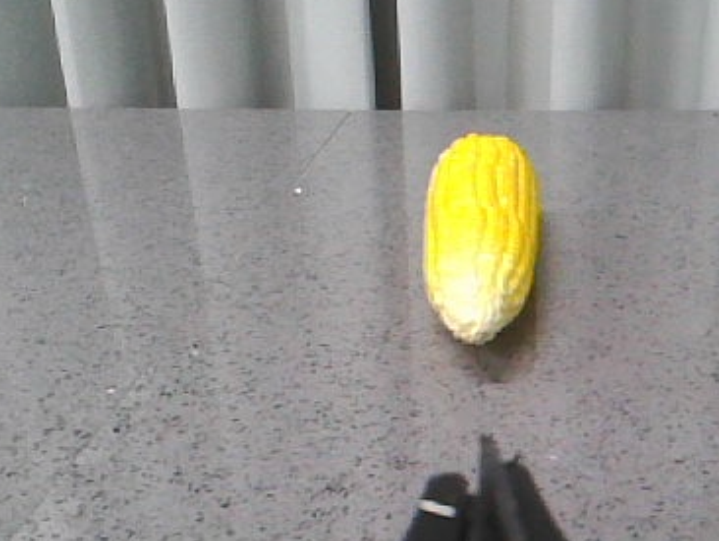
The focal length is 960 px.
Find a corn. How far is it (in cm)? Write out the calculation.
Location: (484, 233)
Endpoints: (425, 237), (541, 242)
Apparent span = sqrt((541 - 425)**2 + (242 - 237)**2) = 116 px
Physical span ~ 4.7 cm
Depth = focal length * physical span / apparent span = 960 * 4.7 / 116 = 38.9 cm
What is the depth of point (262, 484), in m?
0.287
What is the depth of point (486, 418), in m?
0.318
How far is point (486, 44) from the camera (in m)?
0.717
